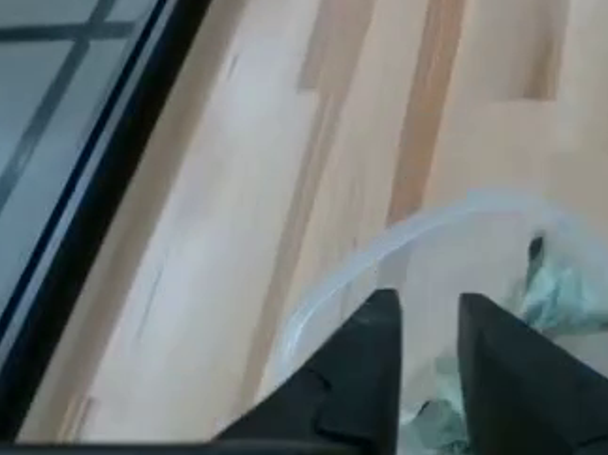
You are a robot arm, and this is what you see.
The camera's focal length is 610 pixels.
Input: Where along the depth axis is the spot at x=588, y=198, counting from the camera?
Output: The camera sees the spot at x=588, y=198 at a depth of 8.4in.
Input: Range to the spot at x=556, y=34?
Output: The spot at x=556, y=34 is at a depth of 10.1in.
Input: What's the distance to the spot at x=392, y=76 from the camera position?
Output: The spot at x=392, y=76 is at a depth of 11.4in.
